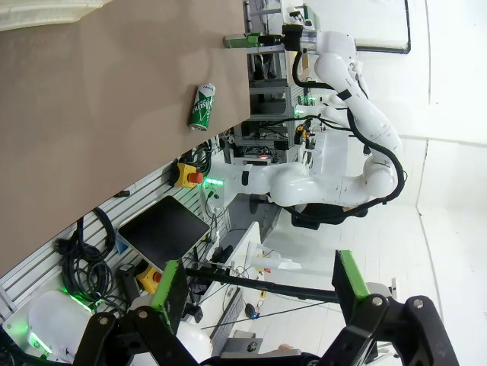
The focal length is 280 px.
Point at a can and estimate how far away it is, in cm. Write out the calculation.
Location: (203, 107)
Opposite edges: (191, 104), (212, 108)
Apparent span = √((212 - 191)² + (108 - 104)²) = 21 px
Actual span ≈ 5.8 cm
Distance = focal length × actual span / apparent span = 280 × 5.8 / 21 = 77.3 cm
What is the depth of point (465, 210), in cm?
390.2
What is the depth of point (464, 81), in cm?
314.1
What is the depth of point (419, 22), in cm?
309.9
